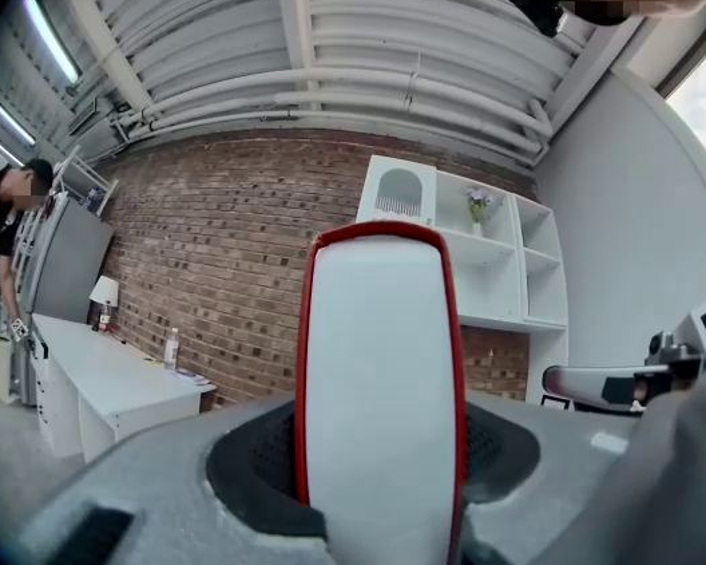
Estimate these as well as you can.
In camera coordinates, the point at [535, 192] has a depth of 118.1 centimetres.
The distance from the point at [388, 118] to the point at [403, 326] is 157.7 centimetres.
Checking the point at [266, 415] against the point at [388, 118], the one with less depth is the point at [266, 415].
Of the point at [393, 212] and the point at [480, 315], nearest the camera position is the point at [480, 315].
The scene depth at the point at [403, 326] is 7.8 centimetres.
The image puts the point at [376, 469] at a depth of 6.3 centimetres.
